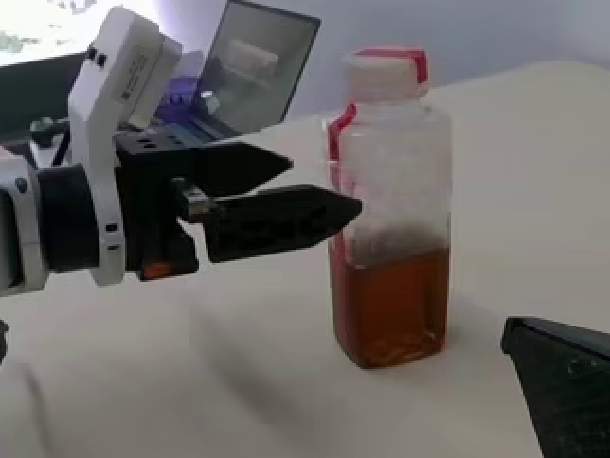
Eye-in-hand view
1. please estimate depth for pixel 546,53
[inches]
37.5 inches.
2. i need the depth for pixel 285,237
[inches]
13.4 inches.
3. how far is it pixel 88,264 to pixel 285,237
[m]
0.090 meters.
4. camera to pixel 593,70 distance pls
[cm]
85.5 centimeters.
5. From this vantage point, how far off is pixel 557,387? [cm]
9.6 centimeters.
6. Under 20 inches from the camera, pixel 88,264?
Yes.
